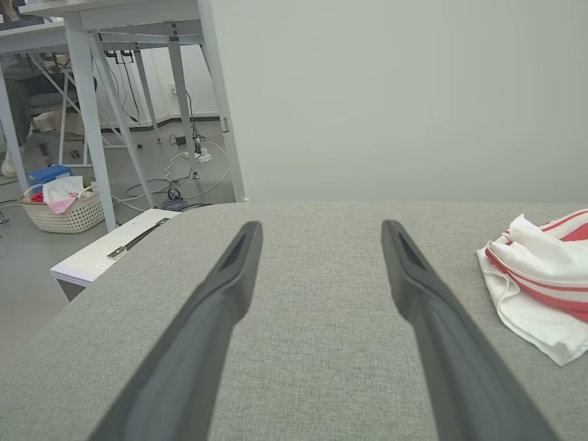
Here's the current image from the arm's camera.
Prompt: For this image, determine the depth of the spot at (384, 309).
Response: around 27.5 cm

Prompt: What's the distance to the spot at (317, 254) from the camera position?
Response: around 35.6 cm

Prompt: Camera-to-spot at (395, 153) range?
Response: around 67.1 cm

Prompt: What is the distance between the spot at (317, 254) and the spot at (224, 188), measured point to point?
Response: around 129.5 cm

